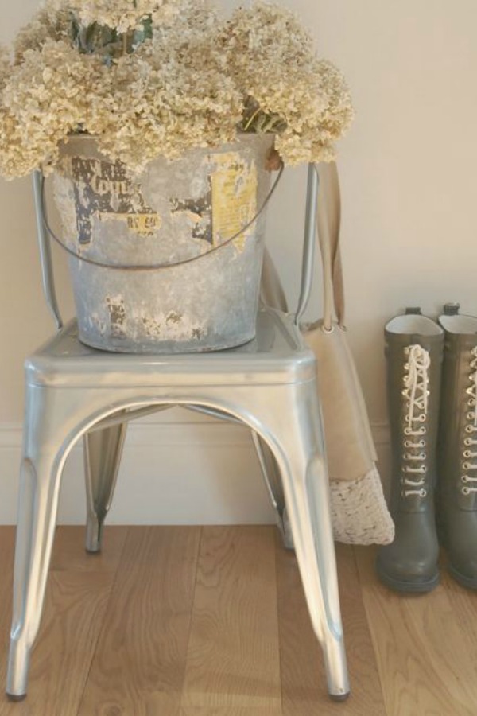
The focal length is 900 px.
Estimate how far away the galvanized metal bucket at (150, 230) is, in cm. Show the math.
Endpoints: (51, 177), (275, 177)
Physical size ≈ 26.3 cm
Apparent size = 275 − 51 = 224 px
Distance from the camera = focal length × physical size ÷ apparent size = 900 × 26.3 ÷ 224 = 105.7 cm
